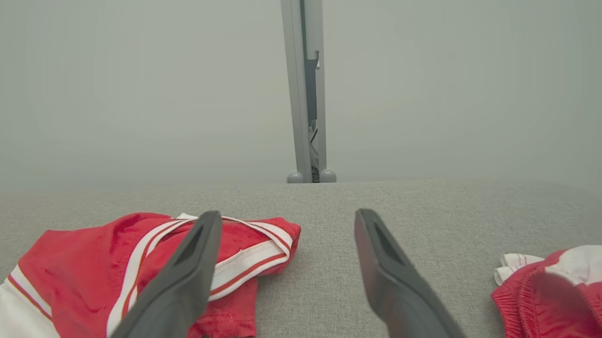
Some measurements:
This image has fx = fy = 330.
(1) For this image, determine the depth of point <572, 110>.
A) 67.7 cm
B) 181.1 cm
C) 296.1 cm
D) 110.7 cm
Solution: A)
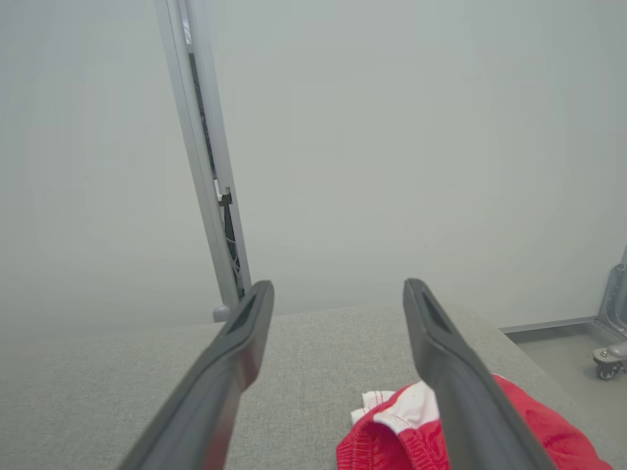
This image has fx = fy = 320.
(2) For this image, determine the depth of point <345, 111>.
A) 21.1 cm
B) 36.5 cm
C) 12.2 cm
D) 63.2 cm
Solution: D)
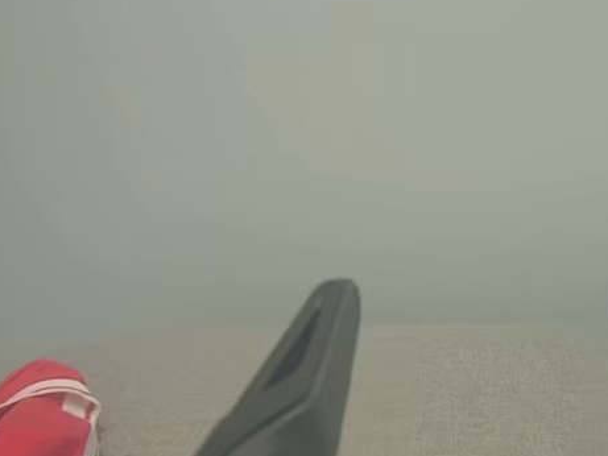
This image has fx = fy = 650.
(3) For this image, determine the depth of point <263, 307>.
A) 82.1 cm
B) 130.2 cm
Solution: A)
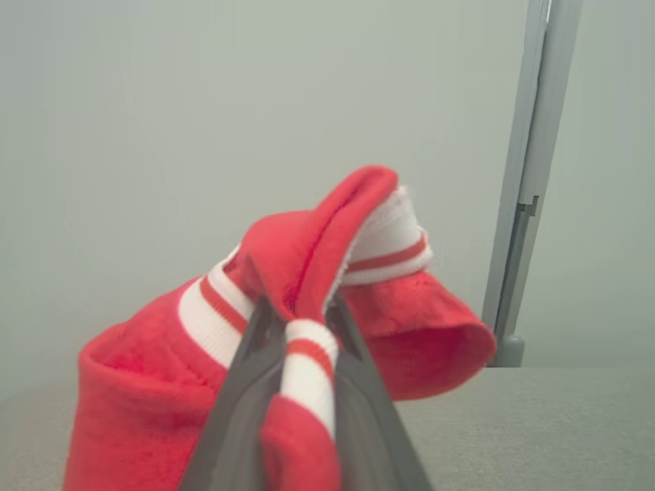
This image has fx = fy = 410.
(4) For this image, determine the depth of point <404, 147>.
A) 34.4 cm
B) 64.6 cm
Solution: B)
